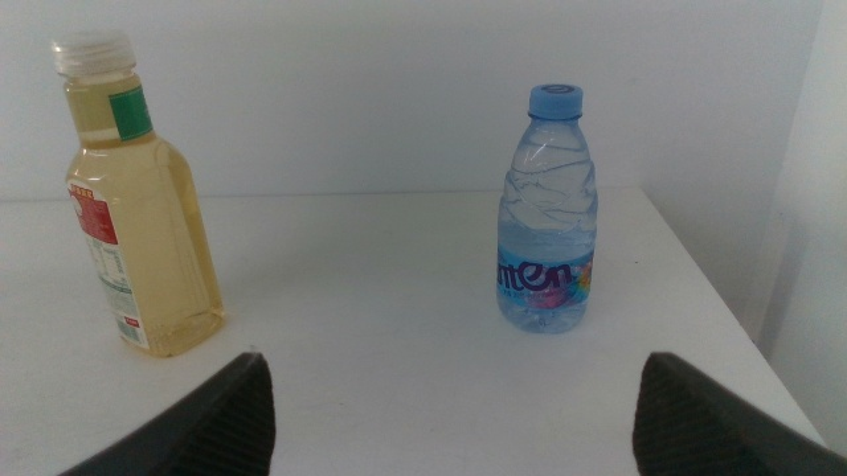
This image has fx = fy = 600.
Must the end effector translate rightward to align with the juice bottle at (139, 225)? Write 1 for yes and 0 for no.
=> 0
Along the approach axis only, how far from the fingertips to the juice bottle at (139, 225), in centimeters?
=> 23.7 cm in the pointing direction.
